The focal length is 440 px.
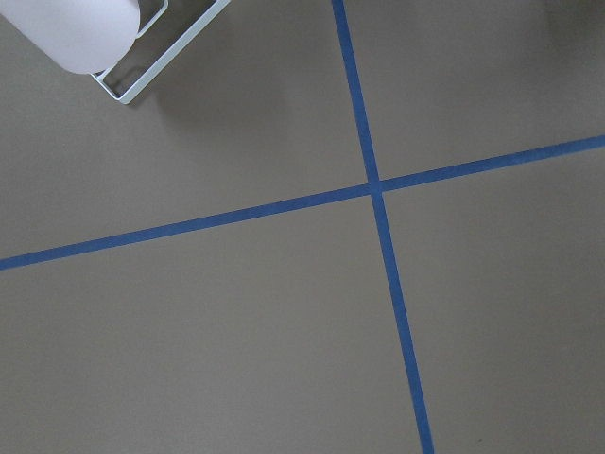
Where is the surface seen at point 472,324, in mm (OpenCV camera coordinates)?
(143, 80, 371)

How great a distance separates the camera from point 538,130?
36.7 centimetres

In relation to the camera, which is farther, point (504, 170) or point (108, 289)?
point (108, 289)

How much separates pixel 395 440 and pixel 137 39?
0.418 m

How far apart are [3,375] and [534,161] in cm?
51.0

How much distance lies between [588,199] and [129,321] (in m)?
0.409

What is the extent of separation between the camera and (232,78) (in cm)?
38.8

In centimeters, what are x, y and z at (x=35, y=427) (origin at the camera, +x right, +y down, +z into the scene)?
(-24.6, 18.2, 40.2)

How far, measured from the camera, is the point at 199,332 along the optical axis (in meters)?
0.390

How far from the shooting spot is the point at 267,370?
0.385 m

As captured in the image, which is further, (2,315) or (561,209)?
(2,315)

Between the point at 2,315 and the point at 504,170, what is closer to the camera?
the point at 504,170

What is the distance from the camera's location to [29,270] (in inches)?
15.87

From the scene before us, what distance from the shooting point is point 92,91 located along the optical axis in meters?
0.398

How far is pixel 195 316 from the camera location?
391mm

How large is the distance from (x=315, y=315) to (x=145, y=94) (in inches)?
9.78

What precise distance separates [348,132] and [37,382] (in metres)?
0.362

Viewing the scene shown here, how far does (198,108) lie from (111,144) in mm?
86

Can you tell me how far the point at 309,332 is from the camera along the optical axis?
0.382 meters

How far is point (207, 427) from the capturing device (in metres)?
0.389

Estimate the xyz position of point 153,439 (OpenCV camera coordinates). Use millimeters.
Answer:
(-134, 188, 393)
